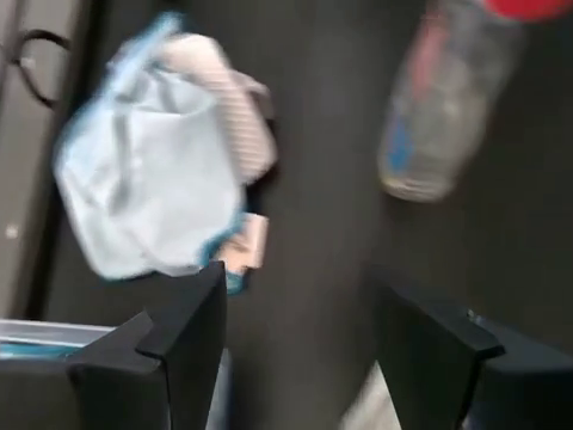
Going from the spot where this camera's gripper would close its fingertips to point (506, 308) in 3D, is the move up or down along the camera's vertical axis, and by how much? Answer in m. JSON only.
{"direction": "down", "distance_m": 0.057}

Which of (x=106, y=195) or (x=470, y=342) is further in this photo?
(x=106, y=195)

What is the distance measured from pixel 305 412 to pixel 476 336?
0.31 meters

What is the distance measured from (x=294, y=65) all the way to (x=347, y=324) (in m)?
0.26

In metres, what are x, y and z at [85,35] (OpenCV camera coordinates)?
(-0.242, -0.216, 0.447)

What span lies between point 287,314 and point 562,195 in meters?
0.26

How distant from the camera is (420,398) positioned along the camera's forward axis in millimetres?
81

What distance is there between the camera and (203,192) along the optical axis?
328 millimetres

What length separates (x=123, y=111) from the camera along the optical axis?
0.33m

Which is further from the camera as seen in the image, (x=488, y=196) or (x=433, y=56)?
(x=488, y=196)

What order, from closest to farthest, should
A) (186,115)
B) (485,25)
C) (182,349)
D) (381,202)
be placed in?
1. (182,349)
2. (485,25)
3. (186,115)
4. (381,202)

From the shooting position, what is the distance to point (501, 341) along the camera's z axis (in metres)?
0.07

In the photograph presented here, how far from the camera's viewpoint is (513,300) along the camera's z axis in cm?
32.8

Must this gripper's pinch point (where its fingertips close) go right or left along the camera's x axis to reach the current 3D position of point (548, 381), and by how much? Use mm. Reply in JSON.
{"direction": "right", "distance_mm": 30}

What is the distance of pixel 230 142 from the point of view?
13.32 inches

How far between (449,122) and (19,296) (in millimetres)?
419

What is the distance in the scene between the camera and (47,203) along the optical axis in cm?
40.0

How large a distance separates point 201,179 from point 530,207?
0.28m

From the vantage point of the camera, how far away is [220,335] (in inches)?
3.70

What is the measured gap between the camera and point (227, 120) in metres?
0.34

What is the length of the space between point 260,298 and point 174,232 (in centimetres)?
10.2

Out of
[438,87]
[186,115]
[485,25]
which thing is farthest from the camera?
[186,115]

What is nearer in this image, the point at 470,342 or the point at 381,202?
the point at 470,342

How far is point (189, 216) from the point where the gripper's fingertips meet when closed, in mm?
230

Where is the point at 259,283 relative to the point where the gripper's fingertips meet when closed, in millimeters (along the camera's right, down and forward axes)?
(-28, 44, 252)

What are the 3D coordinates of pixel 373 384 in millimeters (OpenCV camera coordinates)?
(69, 136, 315)

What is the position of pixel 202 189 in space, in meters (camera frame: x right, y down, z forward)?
(-0.073, -0.022, 0.328)
